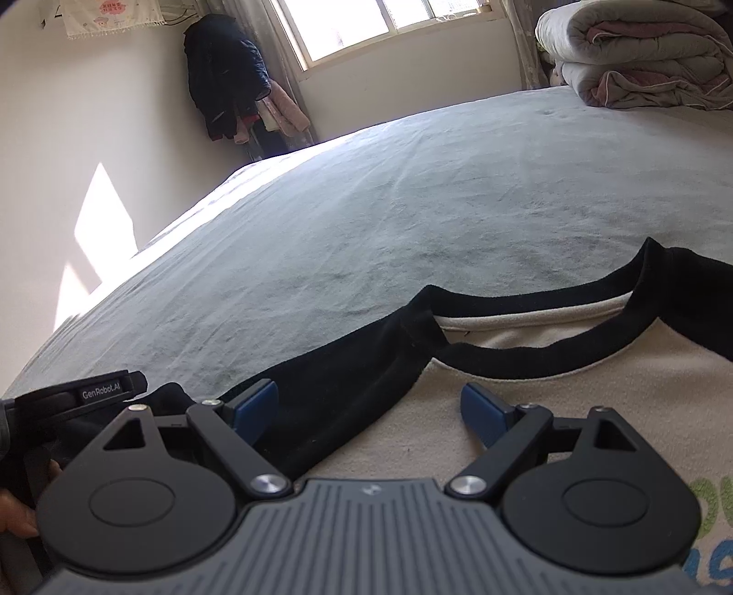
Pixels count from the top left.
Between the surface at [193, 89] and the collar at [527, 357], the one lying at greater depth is the surface at [193, 89].
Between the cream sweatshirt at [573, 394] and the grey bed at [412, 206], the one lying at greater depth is the grey bed.
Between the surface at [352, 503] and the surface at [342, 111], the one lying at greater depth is the surface at [342, 111].
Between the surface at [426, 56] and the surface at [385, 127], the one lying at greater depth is the surface at [426, 56].
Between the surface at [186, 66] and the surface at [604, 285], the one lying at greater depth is the surface at [186, 66].
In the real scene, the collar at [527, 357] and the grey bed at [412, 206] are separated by 26.6cm, point to point.
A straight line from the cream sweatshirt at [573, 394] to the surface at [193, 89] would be 263.7cm long.
